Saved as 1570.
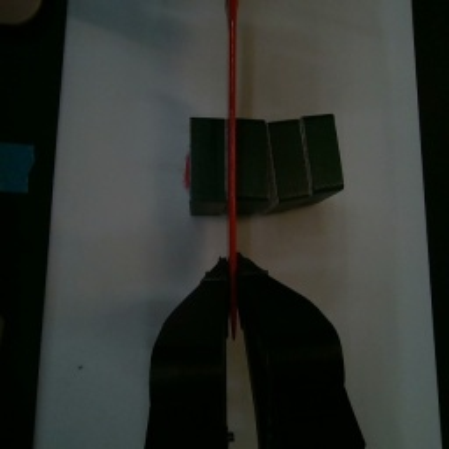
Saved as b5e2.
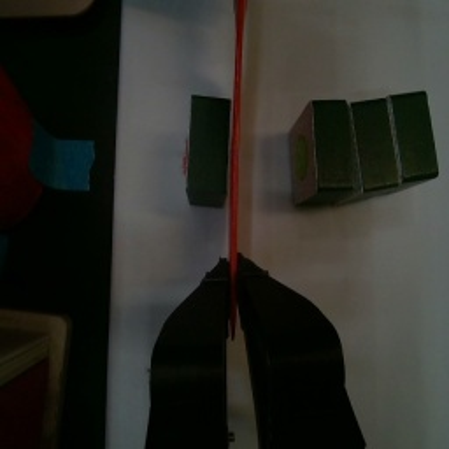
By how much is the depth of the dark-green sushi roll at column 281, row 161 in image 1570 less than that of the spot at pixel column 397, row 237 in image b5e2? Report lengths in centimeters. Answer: 2.5
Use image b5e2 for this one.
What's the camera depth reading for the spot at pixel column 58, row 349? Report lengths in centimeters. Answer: 13.9
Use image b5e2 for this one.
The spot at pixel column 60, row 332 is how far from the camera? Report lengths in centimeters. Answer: 13.9
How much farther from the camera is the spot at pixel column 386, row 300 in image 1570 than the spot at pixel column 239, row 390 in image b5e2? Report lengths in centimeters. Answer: 2.3
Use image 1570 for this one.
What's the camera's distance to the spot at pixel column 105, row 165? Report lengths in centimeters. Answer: 15.3
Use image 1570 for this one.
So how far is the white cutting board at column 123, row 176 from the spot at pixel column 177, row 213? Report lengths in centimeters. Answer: 3.5
